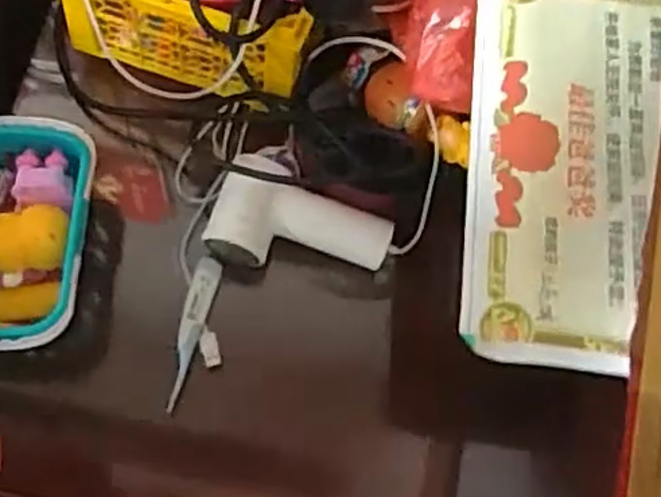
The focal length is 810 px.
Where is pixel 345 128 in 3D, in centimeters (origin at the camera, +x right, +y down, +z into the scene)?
(1.2, -10.2, 68.9)

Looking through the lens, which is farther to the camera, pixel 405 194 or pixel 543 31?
pixel 405 194

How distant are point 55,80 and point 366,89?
635mm

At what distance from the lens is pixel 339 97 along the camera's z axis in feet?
2.395

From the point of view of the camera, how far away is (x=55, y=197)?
25.35 inches

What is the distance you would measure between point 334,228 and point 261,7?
196 mm

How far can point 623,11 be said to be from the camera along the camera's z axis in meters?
0.599

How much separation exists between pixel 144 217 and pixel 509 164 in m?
1.294

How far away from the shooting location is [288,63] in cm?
66.3

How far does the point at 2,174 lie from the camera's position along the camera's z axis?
666mm

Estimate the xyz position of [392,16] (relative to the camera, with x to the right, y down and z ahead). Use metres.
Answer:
(0.050, -0.190, 0.662)

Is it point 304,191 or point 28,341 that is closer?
point 28,341

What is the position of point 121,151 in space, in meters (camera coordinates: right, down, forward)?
(-0.406, -0.189, 1.557)

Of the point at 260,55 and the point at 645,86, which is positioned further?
the point at 260,55

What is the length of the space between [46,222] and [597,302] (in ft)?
1.366

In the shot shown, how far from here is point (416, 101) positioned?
67.0cm

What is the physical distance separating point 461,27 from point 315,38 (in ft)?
0.441

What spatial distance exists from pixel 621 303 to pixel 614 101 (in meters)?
0.146

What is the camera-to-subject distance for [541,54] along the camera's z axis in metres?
0.581

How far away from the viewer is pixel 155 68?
741 mm

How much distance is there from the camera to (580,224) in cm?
54.2
